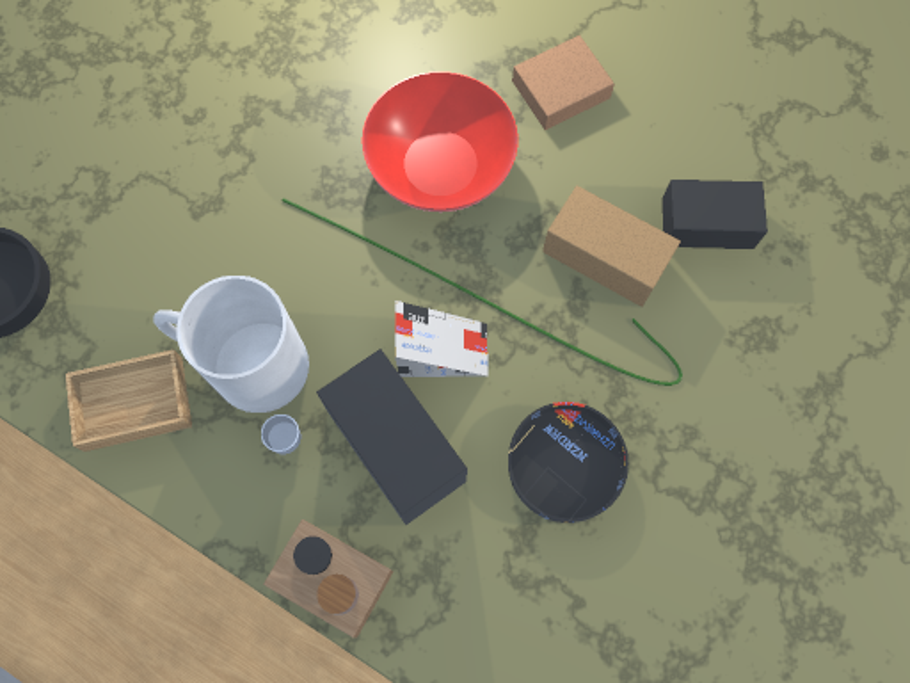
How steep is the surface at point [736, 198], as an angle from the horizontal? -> 0°
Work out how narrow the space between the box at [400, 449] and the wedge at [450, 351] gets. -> 0.006 metres
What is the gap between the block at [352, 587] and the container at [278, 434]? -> 0.062 metres
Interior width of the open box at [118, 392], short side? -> 0.059 metres
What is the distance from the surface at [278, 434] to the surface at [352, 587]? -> 0.163 metres
